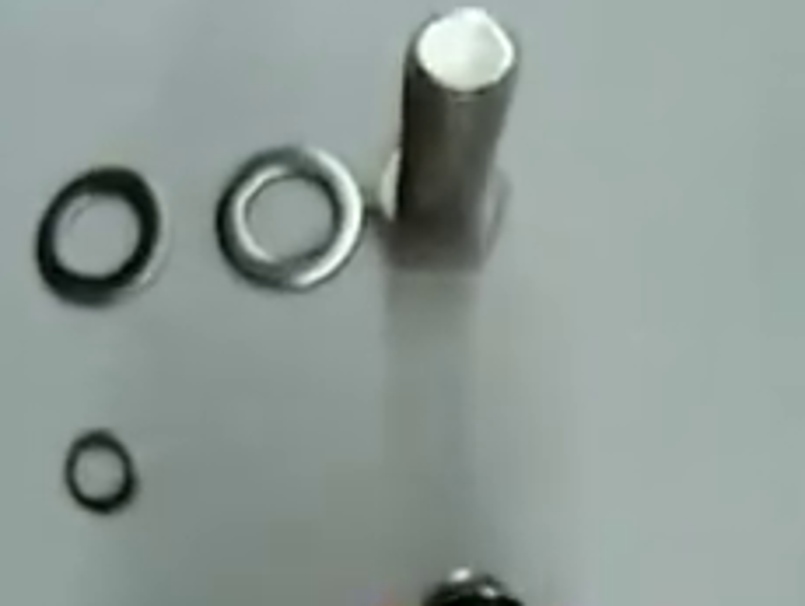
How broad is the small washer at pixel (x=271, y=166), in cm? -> Close to 3.5 centimeters.
